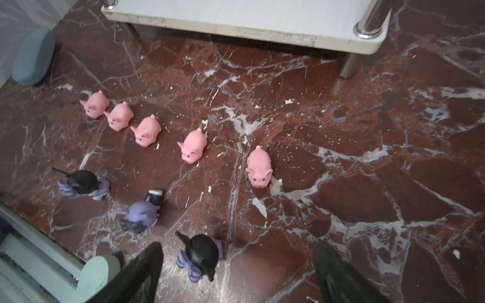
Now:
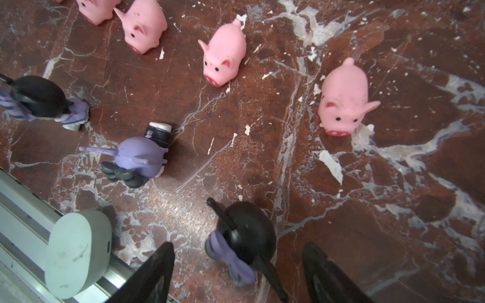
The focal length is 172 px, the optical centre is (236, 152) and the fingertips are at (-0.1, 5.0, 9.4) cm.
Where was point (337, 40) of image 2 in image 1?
[258, 131]
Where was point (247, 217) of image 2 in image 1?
[200, 241]
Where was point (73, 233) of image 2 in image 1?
[95, 270]
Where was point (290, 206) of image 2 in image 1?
[236, 236]
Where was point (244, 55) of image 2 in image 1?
[205, 145]
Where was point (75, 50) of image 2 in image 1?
[103, 146]
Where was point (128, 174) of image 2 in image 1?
[135, 225]
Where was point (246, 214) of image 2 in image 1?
[199, 241]
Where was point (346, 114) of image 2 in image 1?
[257, 177]
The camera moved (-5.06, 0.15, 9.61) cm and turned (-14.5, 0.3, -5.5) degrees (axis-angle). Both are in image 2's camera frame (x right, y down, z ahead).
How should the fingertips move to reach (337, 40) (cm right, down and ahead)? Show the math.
Same point in image 1: (258, 131)
Lens distortion: small
With the camera's turn undone = (258, 131) rotated by (14.5, -0.3, 5.5) degrees = (263, 87)
Parallax in x = 263 - 337 = -74 px
Pixels from centre = 263 - 236 = 27 px
Depth = (focal length · move right - pixels from centre · move ahead) / parallax = (172 · (-5.06) - 27 · 9.61) / (-74) = (-870.32 - 259.47) / (-74) = -1129.79 / (-74) = 15.3 cm
Right of the camera ≈ 9.1 cm
Down from the camera ≈ -9.4 cm
From the fingertips = (right, down, depth) - fingertips = (9.1, -9.4, 15.3) - (-0.1, 5.0, 9.4) = (9.2, -14.4, 5.9) cm
Between the fingers? no
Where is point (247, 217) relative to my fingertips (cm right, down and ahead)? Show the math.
Same point in image 1: (200, 241)
Lens distortion: small
With the camera's turn undone = (200, 241) rotated by (14.5, -0.3, 5.5) degrees = (197, 188)
Parallax in x = 197 - 247 = -50 px
Pixels from centre = 197 - 236 = -39 px
Depth = (focal length · move right - pixels from centre · move ahead) / parallax = (172 · (-5.06) - (-39) · 9.61) / (-50) = (-870.32 - (-374.79)) / (-50) = -495.53 / (-50) = 9.9 cm
Right of the camera ≈ 0.7 cm
Down from the camera ≈ 3.5 cm
From the fingertips = (right, down, depth) - fingertips = (0.7, 3.5, 9.9) - (-0.1, 5.0, 9.4) = (0.8, -1.5, 0.5) cm
Between the fingers? maybe
